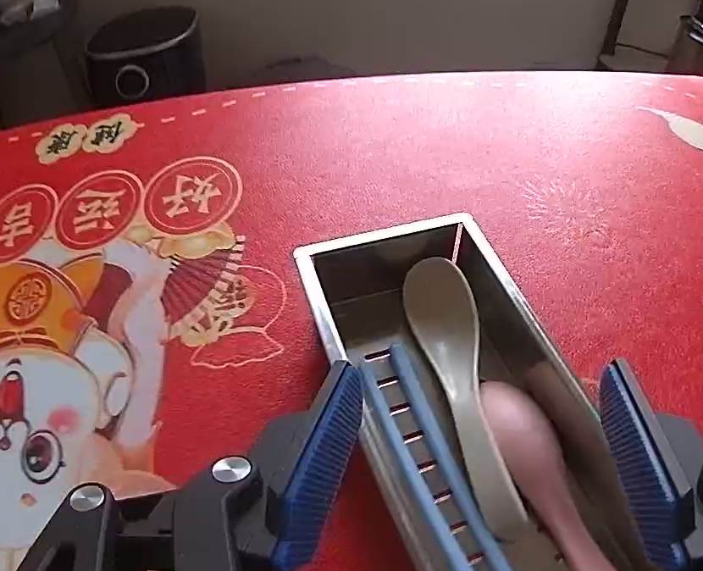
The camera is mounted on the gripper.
please estimate depth for the worktop at pixel (x=651, y=214)
Reply in plain English.
Measured from the camera, the worktop at pixel (x=651, y=214) is 33.6 cm away.

When you look at this photo, can you tell me which of the two, the beige spoon at pixel (x=452, y=350) or the point at (x=269, y=562), is positioned farther away from the camera that took it? Reply in plain English.
When the beige spoon at pixel (x=452, y=350) and the point at (x=269, y=562) are compared by camera distance, the farther is the beige spoon at pixel (x=452, y=350).

From where this photo was taken, how far away is the pink spoon at pixel (x=550, y=477)? Reply in plain English.
Measured from the camera, the pink spoon at pixel (x=550, y=477) is 20.2 cm away.

How far is the utensil tray at pixel (x=509, y=282) to the beige spoon at pixel (x=452, y=350)? Reply in plain English.
The Euclidean distance from the utensil tray at pixel (x=509, y=282) to the beige spoon at pixel (x=452, y=350) measures 4.3 cm.

For the utensil tray at pixel (x=509, y=282) and the point at (x=286, y=55), whose distance to the camera is larger? Reply in plain English.
Measured from the camera, the farther of the utensil tray at pixel (x=509, y=282) and the point at (x=286, y=55) is the point at (x=286, y=55).

Please tell me whether the point at (x=649, y=41) or the point at (x=514, y=479) is farther from the camera. Reply in plain English.
Measured from the camera, the farther of the point at (x=649, y=41) and the point at (x=514, y=479) is the point at (x=649, y=41).

Can you estimate how far the pink spoon at pixel (x=550, y=477) is from the worktop at pixel (x=651, y=214)? Reply in plain English.
Measured point to point, the worktop at pixel (x=651, y=214) and the pink spoon at pixel (x=550, y=477) are 23.4 cm apart.

Could you estimate how far the point at (x=463, y=5) is from the camera? Reply in plain English.
The point at (x=463, y=5) sits 109.1 cm from the camera.

